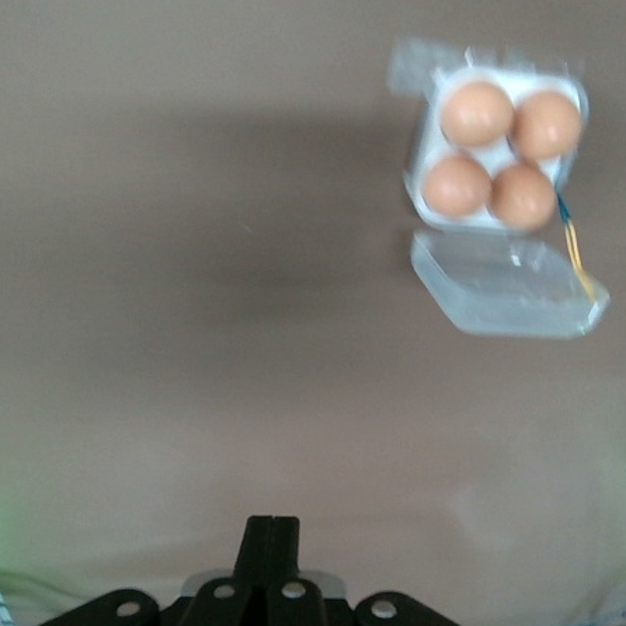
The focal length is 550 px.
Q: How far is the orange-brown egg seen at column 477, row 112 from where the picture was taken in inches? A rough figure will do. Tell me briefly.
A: Depth: 13 inches.
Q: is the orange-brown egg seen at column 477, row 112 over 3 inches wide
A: no
